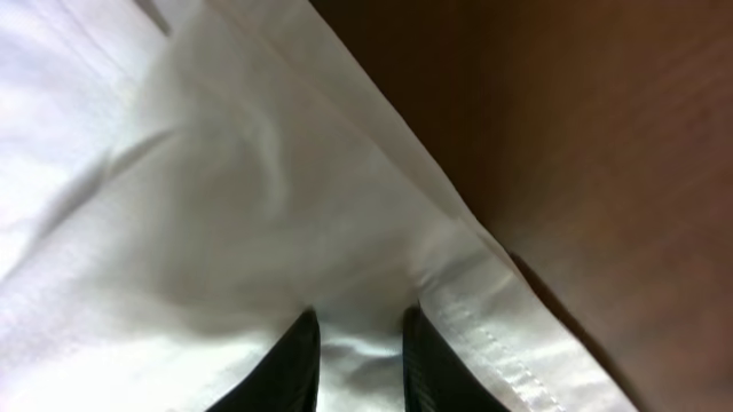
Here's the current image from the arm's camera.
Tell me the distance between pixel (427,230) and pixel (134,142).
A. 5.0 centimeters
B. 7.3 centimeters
B
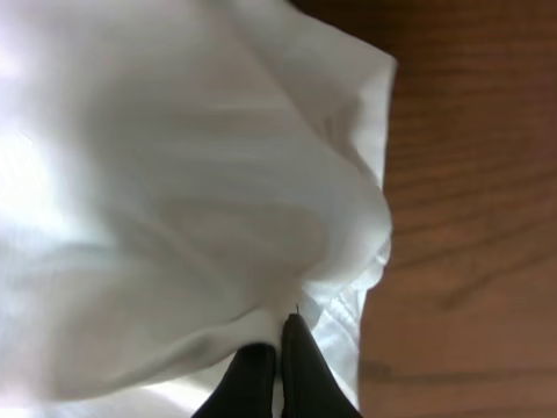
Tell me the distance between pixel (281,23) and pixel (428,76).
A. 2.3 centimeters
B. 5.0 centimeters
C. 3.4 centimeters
B
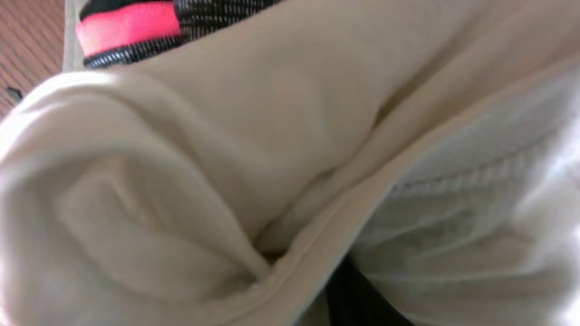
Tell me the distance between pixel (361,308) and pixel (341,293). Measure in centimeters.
1.3 centimeters
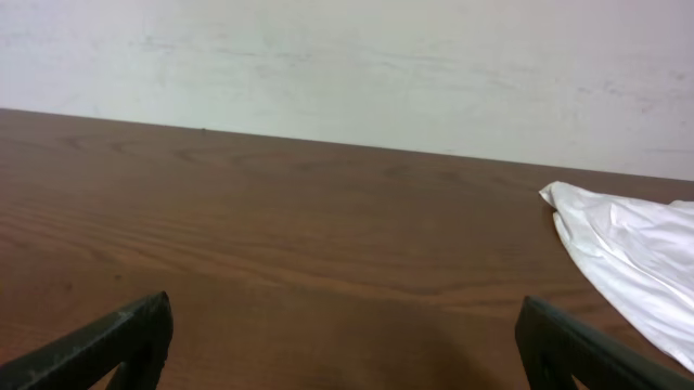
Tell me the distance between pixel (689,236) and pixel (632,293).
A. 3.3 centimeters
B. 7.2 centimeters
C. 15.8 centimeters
C
